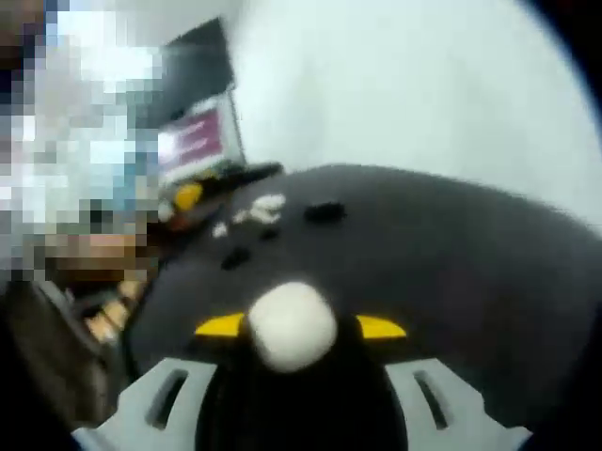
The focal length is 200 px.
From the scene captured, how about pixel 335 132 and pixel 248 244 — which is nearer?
pixel 248 244

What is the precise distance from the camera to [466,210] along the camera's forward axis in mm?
230

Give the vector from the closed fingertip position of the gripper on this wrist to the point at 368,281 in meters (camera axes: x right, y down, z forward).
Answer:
(0.043, -0.010, 0.027)

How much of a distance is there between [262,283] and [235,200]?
1.244 ft

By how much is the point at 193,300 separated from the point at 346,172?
56.0 centimetres

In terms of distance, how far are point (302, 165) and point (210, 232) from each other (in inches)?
37.20

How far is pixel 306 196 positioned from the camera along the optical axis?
41.6cm

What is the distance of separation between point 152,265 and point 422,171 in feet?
2.245

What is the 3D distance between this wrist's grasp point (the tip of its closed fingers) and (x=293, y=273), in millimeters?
61

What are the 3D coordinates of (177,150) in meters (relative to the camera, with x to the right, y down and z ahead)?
(-0.534, -0.325, 0.685)

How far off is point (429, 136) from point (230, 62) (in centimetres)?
68.1

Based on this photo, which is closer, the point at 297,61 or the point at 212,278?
the point at 212,278

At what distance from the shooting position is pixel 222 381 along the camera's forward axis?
52 millimetres

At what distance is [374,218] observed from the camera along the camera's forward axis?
10.40 inches

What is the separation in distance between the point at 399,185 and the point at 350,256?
0.928 feet

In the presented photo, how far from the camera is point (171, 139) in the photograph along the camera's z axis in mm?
671

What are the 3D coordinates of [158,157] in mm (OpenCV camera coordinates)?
(-655, -317, 694)

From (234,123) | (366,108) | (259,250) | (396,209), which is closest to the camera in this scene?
(259,250)

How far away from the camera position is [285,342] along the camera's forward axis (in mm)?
82

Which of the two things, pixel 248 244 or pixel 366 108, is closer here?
pixel 248 244

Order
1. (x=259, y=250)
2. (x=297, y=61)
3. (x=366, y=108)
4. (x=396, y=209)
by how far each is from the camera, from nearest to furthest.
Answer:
(x=259, y=250)
(x=396, y=209)
(x=366, y=108)
(x=297, y=61)

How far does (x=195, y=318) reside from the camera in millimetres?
139

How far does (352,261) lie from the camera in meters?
0.185

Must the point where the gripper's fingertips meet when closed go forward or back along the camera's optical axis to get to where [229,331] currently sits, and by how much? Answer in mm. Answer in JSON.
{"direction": "back", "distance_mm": 43}

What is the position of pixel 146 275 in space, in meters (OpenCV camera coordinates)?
(-0.222, 0.070, 0.213)

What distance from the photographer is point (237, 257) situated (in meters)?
0.223

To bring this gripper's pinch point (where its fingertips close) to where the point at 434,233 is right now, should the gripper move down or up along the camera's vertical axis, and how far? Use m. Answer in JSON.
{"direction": "up", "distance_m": 0.048}
